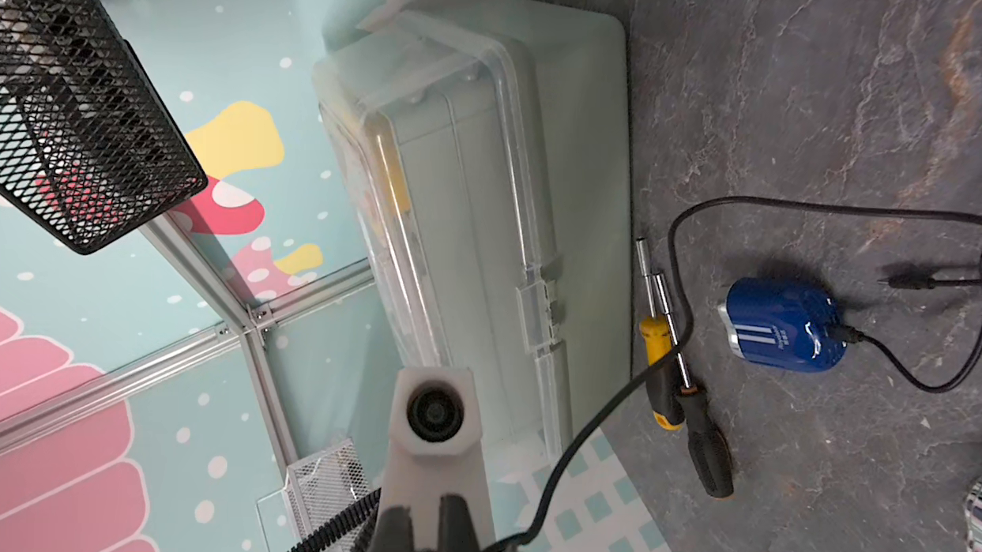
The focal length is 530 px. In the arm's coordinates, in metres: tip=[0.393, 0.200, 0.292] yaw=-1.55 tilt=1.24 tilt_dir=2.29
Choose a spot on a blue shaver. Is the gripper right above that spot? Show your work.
Blue shaver: at (780, 317)
Spot straight below the gripper: right of the image
Gap right in the image: about -0.012 m
Gap up in the image: about -0.205 m
Image right, in the arm's axes = (cos(yaw), sin(yaw)) = (cos(-1.55), sin(-1.55)) = (0.021, -1.000)
Image up, in the arm's axes = (-sin(yaw), cos(yaw)) = (1.000, 0.021)
Move = gap right * image right + gap up * image up = -0.012 * (0.021, -1.000) + (-0.205) * (1.000, 0.021) = (-0.205, 0.008) m
Goal = tip + move = (0.393, 0.200) + (-0.205, 0.008) = (0.188, 0.208) m
Distance to move = sqrt((-0.205)^2 + 0.008^2) = 0.205 m
Lined up (within 0.02 m)? 0.205 >= 0.02, so no
